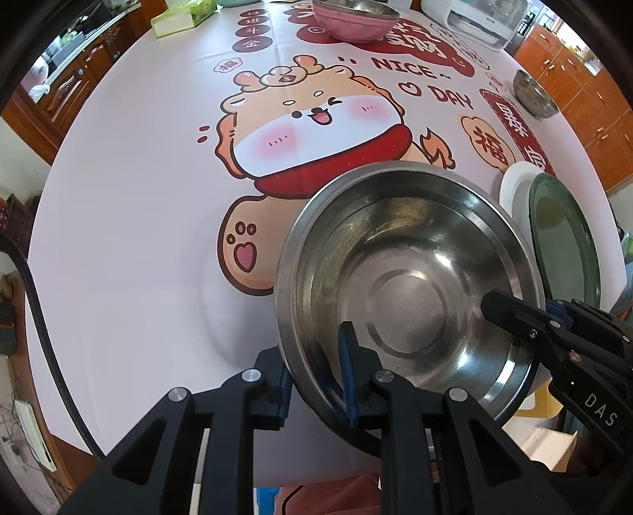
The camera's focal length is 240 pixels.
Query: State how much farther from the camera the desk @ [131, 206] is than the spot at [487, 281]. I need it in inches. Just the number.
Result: 0.9
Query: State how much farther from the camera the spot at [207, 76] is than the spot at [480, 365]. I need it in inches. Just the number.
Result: 2.8
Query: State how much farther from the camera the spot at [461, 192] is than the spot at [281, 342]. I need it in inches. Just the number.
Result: 1.2
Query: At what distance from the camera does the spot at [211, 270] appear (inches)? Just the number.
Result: 5.8
